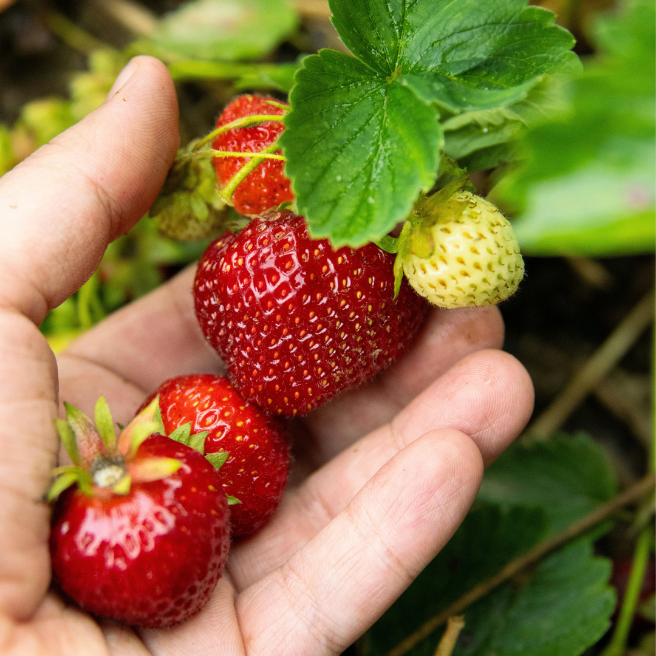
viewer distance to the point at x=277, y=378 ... 20 centimeters
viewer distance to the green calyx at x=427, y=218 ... 19 centimeters
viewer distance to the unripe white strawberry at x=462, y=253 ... 18 centimeters
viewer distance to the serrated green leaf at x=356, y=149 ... 18 centimeters
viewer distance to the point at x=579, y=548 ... 26 centimeters
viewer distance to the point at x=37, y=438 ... 18 centimeters
